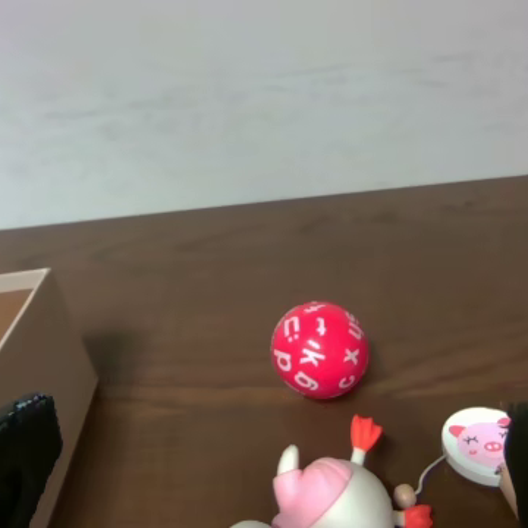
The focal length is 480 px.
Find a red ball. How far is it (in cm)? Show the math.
Pixel: (320, 343)
Endpoints: (320, 302), (320, 398)
Size in pixels = 398 − 302 = 96 px
True size ≈ 5.9 cm
Distance = focal length × true size / size in pixels = 480 × 5.9 / 96 = 29.5 cm
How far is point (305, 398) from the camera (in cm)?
32.3
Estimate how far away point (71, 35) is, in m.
0.52
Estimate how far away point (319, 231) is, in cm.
52.9
